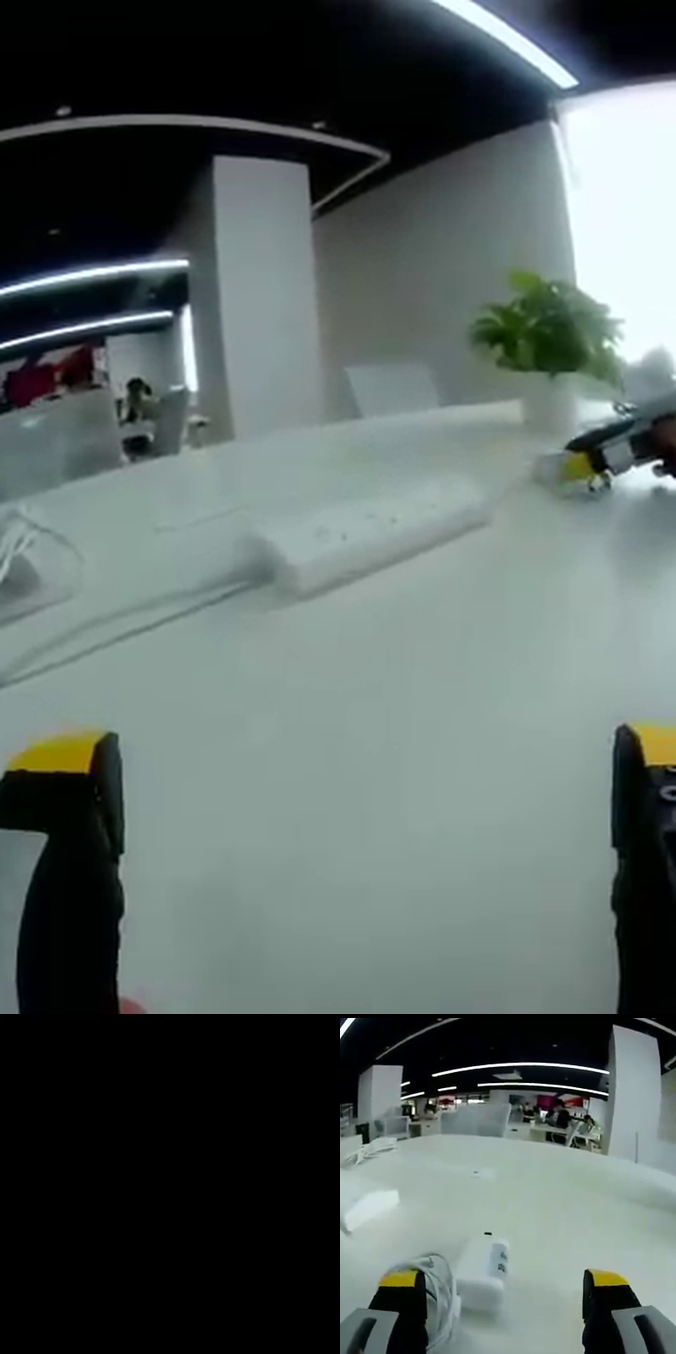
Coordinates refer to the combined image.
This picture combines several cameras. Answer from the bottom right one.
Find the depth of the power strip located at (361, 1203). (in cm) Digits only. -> 16.4
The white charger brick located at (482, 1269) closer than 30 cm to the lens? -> Yes.
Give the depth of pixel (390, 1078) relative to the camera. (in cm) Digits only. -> 319.2
